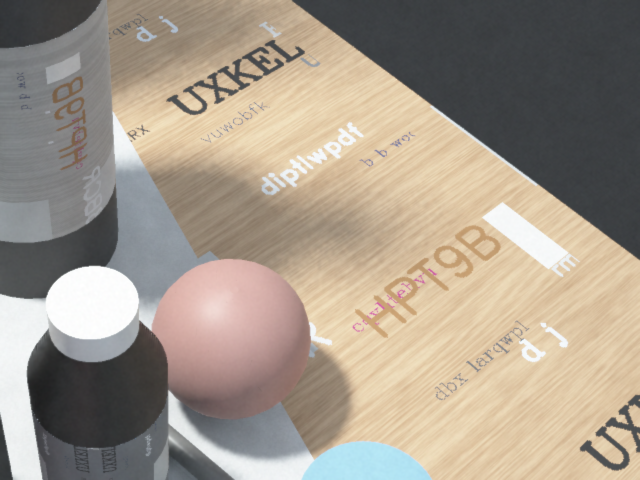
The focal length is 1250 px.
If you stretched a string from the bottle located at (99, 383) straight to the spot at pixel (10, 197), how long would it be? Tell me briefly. Looks like 0.128 meters.
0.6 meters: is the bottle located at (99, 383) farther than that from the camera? no
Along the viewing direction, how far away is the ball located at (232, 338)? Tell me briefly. Somewhere near 0.489 meters.
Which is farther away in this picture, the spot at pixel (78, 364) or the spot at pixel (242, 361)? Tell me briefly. The spot at pixel (242, 361) is deeper.
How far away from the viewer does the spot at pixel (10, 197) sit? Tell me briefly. 0.514 meters.
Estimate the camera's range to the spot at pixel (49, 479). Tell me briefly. Close to 0.468 meters.
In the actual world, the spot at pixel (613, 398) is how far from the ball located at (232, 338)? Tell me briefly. approx 0.186 meters
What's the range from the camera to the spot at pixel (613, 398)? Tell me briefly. 0.564 meters.
